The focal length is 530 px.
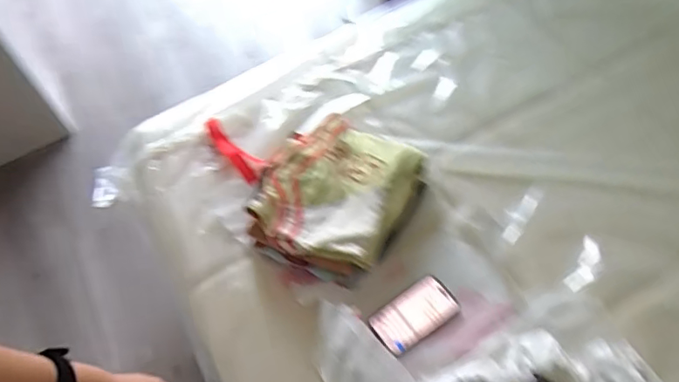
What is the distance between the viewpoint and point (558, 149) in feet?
3.558

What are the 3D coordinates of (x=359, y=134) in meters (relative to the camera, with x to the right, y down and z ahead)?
(0.041, -0.117, 1.106)

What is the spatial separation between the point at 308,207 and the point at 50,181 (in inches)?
47.84

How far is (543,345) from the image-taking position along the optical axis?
83.8cm

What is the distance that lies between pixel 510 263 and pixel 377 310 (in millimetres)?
258

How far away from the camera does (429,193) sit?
103.1 centimetres

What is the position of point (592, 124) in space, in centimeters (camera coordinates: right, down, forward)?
(54.5, -14.4, 114.3)

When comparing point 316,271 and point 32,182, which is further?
point 32,182

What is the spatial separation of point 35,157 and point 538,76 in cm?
158.7

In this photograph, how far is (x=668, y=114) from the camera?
1.143 metres

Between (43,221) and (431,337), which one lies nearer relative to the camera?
(431,337)

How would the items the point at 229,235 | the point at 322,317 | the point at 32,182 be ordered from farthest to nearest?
1. the point at 32,182
2. the point at 229,235
3. the point at 322,317

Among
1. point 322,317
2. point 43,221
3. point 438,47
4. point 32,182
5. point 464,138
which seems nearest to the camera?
point 322,317

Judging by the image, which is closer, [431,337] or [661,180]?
[431,337]

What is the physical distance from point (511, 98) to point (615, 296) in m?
0.495

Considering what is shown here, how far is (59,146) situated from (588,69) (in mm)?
1632

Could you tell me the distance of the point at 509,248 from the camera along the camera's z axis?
97.8cm

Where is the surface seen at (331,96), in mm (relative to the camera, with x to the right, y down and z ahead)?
(-19, -213, 1195)

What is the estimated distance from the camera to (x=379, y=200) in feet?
3.107

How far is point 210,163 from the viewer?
3.647 ft

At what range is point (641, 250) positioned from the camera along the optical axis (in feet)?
3.205

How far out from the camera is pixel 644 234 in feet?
3.264

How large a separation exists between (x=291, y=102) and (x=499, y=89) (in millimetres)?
480
